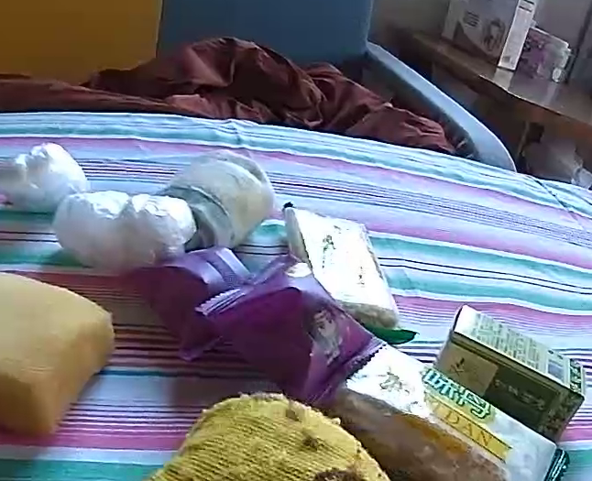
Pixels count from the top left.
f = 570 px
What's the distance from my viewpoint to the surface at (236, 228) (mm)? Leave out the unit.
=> 294
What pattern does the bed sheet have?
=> It has multicoloured stripes, including pink, green and white.
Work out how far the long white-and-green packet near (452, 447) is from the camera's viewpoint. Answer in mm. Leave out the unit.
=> 192
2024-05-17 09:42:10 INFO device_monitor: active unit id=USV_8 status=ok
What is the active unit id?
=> USV_8
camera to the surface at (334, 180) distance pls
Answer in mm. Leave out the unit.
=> 430
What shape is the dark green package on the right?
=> A rectangular box
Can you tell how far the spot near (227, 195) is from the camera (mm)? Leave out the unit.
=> 290
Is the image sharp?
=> No, it looks somewhat soft and smeared, with little fine detail.
